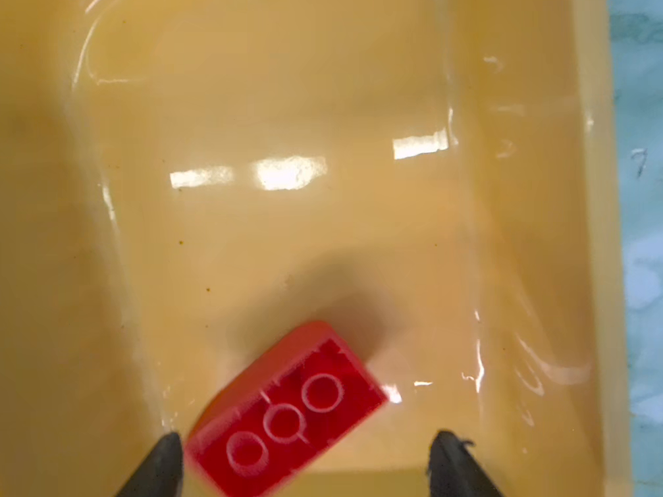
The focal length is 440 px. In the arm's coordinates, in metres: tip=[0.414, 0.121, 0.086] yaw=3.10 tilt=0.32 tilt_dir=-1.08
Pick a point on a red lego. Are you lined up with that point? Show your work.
Red lego: pixel (286, 412)
Going straight down, the gripper lands at: (321, 348)
Offset right in the image ≈ -0.010 m
Offset up in the image ≈ -0.017 m
Image right, in the arm's axes = (cos(yaw), sin(yaw)) = (cos(3.10), sin(3.10)) = (-0.999, 0.042)
Image up, in the arm's axes = (-sin(yaw), cos(yaw)) = (-0.042, -0.999)
Move = offset right × image right + offset up × image up = -0.010 × (-0.999, 0.042) + (-0.017) × (-0.042, -0.999) = (0.011, 0.017) m
Goal = tip + move = (0.414, 0.121) + (0.011, 0.017) = (0.425, 0.138) m
Distance to move = √(0.011² + 0.017²) = 0.02025 m
Lined up (within 0.02 m)? 0.02025 ≥ 0.02, so no
